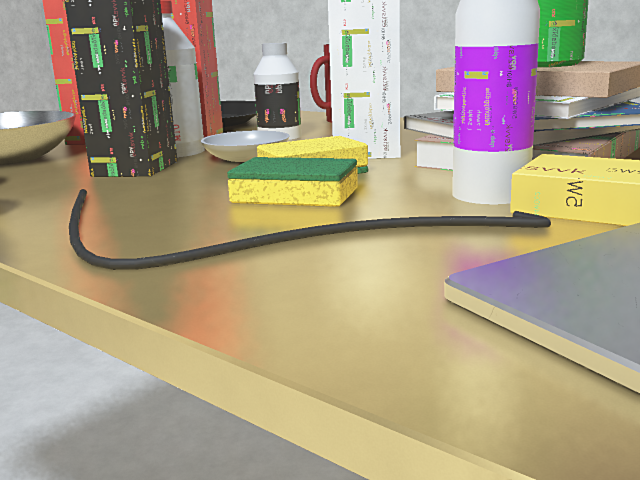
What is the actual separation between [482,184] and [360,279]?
0.18m

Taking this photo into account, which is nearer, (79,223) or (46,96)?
(79,223)

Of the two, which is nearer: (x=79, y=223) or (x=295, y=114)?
(x=79, y=223)

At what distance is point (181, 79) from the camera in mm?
734

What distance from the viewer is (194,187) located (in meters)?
0.61

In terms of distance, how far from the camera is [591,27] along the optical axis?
2851 millimetres

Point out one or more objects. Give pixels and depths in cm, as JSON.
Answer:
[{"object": "bowl", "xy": [241, 139], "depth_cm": 76.6}, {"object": "sponge", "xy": [293, 181], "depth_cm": 53.2}]

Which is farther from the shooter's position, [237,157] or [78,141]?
[78,141]

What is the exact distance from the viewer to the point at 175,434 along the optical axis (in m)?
1.47

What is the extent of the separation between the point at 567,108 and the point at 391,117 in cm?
17.6

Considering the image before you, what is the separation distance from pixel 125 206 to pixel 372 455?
367 millimetres

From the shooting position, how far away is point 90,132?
65.9 centimetres

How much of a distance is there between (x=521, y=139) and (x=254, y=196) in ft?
0.68

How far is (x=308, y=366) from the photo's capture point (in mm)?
289

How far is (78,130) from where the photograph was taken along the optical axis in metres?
0.85

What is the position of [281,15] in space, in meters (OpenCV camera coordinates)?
(-0.188, -1.094, 3.342)

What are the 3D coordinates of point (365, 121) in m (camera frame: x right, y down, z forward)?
(0.046, -0.119, 0.688)

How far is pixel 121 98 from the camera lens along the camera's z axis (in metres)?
0.64
